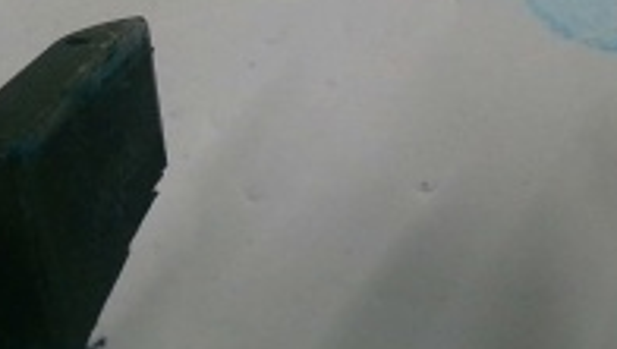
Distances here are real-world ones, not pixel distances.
How much is the distance from the point at x=225, y=92 to the point at x=23, y=209? Reply in plain English.
Best guess: 8.9 cm.
Taking the point at x=23, y=193 as the reference, how far behind it is the point at x=561, y=177 in depth? Reply in plain English.
Something like 5.4 cm.
is the point at x=322, y=168 more distant from the lens than the point at x=92, y=89
yes
Calculate the distance from the point at x=561, y=177 to the point at x=23, y=193. Reply in plain English.
Close to 9.4 cm.
What's the camera's distance to the point at x=92, y=177? Reply in plain English.
Somewhere near 8.6 cm.
Quick one: depth of the point at x=23, y=209? Reply in plain English.
About 7.2 cm from the camera.
Report the point-to-point distance between the point at x=92, y=89 and the point at x=322, y=168. Reply in plain English.
I get 6.5 cm.
What's the range from the camera to the point at x=225, y=92? Reply in plain English.
It's 15.8 cm away.
